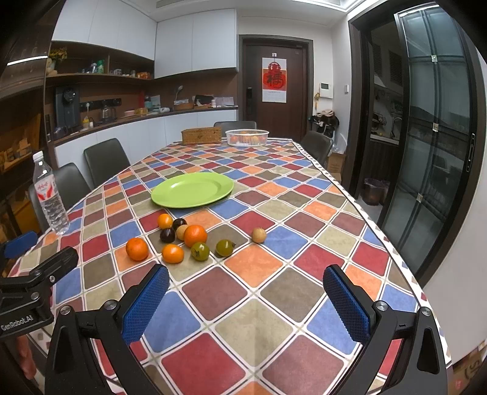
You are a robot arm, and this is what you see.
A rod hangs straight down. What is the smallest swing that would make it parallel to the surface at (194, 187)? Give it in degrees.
88
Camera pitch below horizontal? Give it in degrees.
27
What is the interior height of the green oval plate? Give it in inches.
0.6
